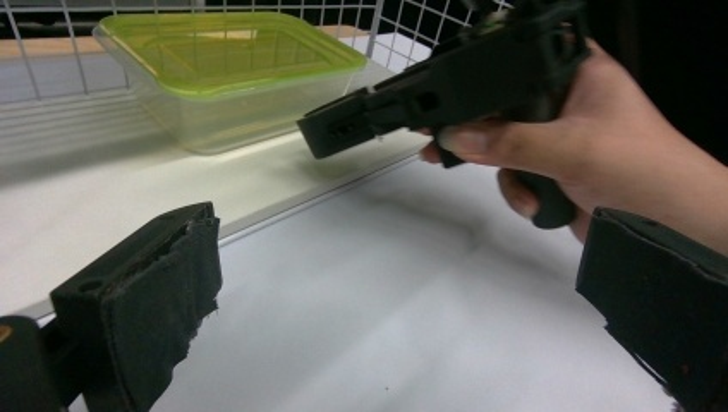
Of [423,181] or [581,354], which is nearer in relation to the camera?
[581,354]

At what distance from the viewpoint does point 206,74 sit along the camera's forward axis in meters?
0.30

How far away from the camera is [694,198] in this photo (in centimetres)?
15.1

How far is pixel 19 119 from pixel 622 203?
0.33 m

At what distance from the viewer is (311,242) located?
216 millimetres

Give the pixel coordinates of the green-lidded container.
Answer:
(232,72)

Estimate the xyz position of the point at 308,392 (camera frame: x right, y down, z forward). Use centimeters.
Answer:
(-2.3, 7.6, 15.3)

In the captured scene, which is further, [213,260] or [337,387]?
[337,387]

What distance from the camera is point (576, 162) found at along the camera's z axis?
16.3 centimetres

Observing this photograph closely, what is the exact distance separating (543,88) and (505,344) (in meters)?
0.13

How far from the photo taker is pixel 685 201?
5.99 inches

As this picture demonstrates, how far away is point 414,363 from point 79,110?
25.4 centimetres

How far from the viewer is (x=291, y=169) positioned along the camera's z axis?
242 millimetres

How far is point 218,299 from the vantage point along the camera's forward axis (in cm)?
17.5

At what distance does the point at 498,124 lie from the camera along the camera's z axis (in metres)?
0.17

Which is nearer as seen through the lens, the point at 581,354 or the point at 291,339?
the point at 291,339

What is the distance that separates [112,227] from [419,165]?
21.6cm

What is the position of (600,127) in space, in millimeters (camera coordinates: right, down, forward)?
(103, -34, 162)
